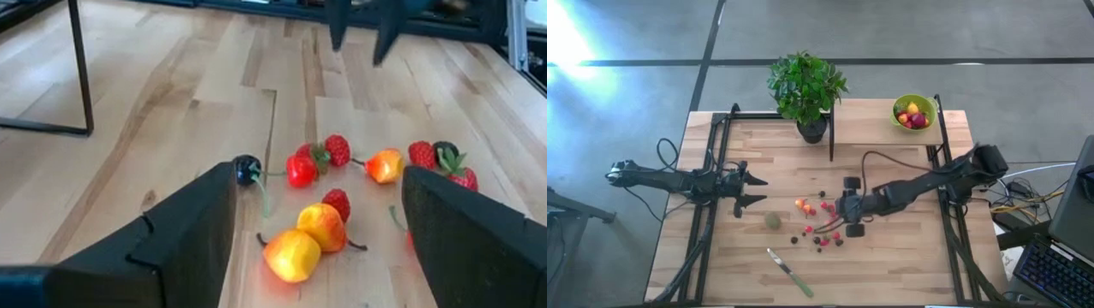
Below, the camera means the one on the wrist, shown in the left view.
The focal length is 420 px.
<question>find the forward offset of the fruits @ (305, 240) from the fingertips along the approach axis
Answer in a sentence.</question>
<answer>In the gripper's forward direction, the gap from the tips to the fruits @ (305, 240) measures 0.120 metres.</answer>
